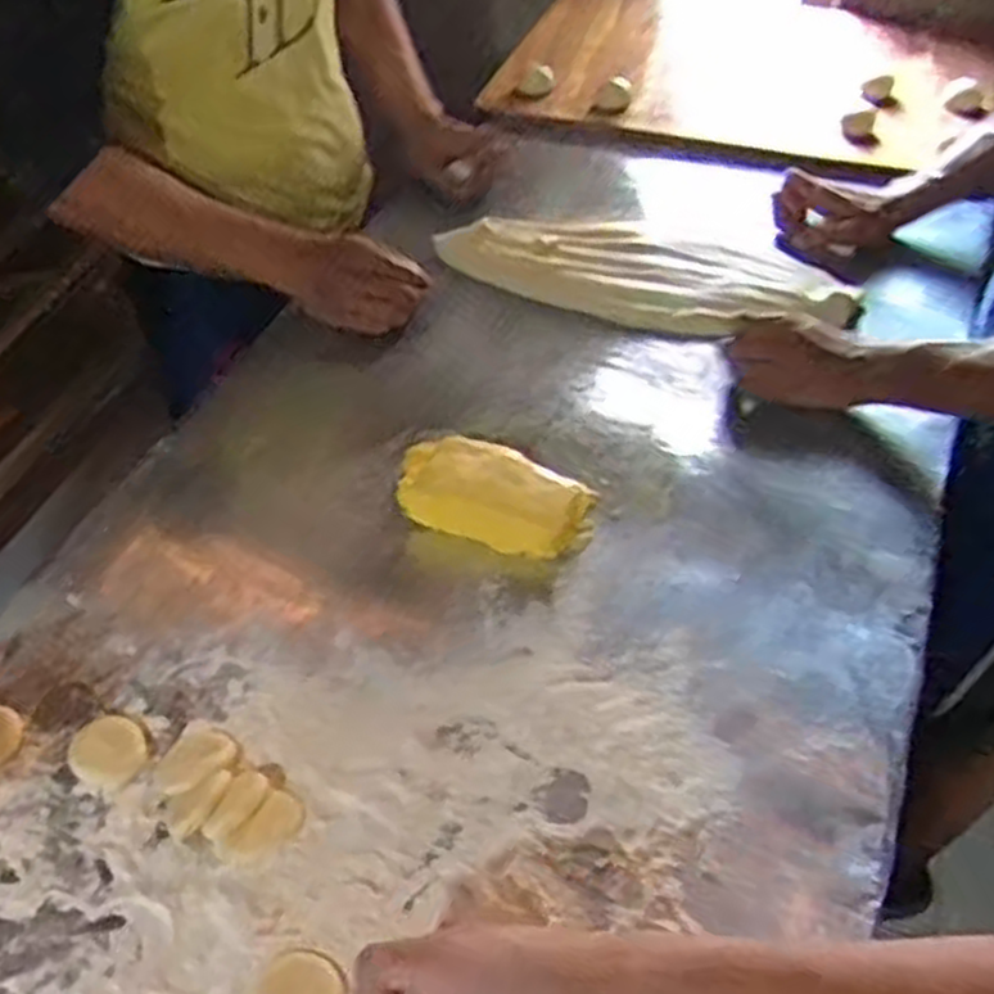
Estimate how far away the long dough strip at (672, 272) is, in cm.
102.1
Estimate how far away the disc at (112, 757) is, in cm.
66.9
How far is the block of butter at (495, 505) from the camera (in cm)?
80.8
